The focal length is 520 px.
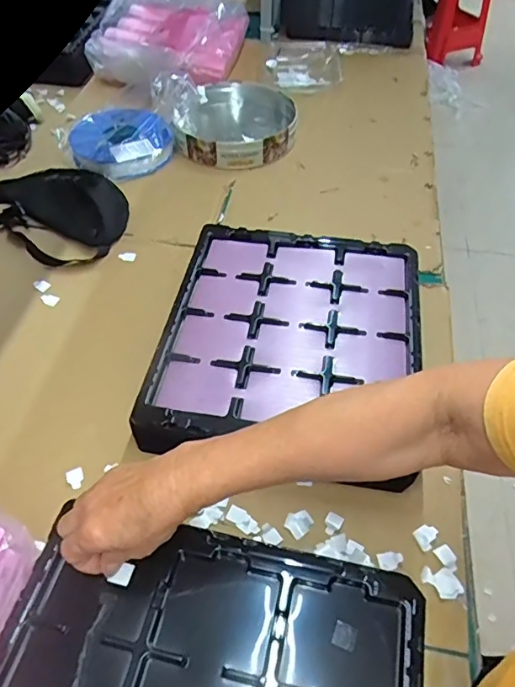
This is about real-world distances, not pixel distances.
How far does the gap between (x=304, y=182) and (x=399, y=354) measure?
16.68 inches

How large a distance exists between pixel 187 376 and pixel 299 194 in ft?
1.509

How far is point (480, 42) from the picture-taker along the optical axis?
1693mm

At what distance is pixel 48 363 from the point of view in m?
0.735

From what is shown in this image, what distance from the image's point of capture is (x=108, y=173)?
3.048 ft

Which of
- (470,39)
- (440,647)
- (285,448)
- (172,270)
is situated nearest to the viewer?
(285,448)

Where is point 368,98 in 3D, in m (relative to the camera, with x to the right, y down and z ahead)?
(0.219, -0.482, 1.023)

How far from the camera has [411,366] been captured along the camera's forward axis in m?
0.664

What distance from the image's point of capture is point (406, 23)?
3.510 feet

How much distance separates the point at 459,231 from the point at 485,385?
1.714 meters

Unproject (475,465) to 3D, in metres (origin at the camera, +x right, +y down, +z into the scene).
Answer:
(0.148, 0.083, 0.354)

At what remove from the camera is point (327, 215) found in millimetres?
929

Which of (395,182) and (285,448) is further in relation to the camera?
(395,182)

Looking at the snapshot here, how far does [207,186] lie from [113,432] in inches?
19.05

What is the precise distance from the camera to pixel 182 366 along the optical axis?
65.1 centimetres

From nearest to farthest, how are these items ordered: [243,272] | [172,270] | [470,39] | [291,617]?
[291,617] → [243,272] → [172,270] → [470,39]

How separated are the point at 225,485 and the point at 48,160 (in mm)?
772

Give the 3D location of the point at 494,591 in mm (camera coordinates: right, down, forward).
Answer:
(568, 595, 1250)

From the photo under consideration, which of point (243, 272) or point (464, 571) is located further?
point (243, 272)

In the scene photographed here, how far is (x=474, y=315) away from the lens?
204.3 cm

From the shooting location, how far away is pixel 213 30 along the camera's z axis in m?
1.007

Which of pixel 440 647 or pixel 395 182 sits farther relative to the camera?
pixel 395 182

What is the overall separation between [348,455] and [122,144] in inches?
29.52
